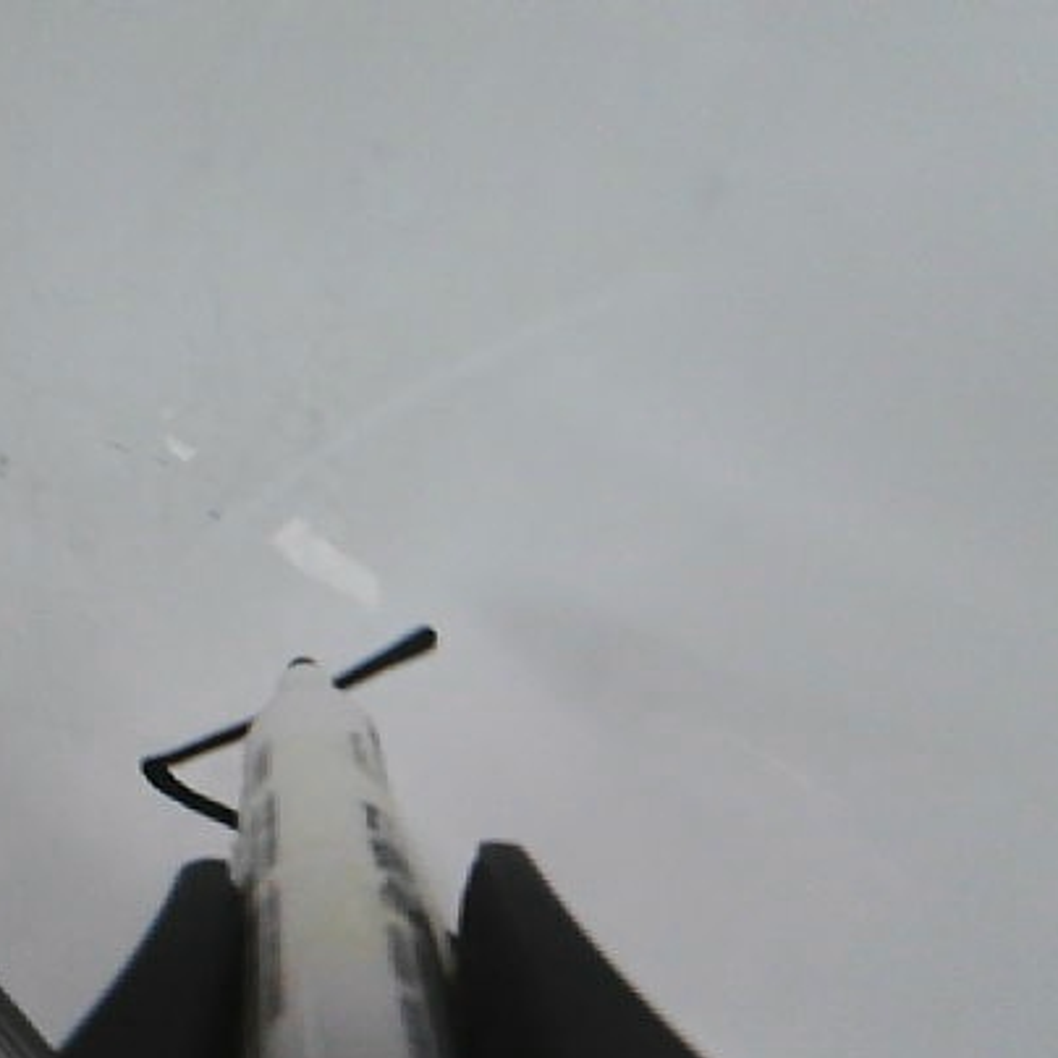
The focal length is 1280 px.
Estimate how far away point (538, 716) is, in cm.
20.8
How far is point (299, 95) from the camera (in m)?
0.246
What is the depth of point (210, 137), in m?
0.257
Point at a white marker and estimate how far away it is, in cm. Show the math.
Location: (326, 941)
Edges: (246, 961), (442, 958)
Span in pixels = √((442 − 246)² + (961 − 958)²) = 196 px
Physical span ≈ 1.4 cm
Distance = focal length × physical span ÷ span in pixels = 1280 × 1.4 ÷ 196 = 9.1 cm
